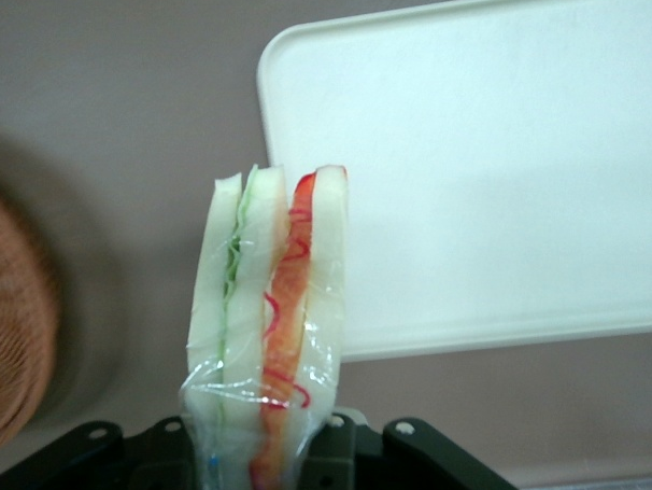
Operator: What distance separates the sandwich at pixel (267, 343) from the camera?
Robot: 11.0 cm
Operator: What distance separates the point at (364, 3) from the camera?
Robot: 30.1 cm
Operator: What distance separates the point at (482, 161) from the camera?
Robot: 32.2 cm
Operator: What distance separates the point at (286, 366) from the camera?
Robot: 10.8 cm
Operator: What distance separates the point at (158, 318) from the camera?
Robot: 36.7 cm
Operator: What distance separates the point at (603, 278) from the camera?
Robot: 34.0 cm
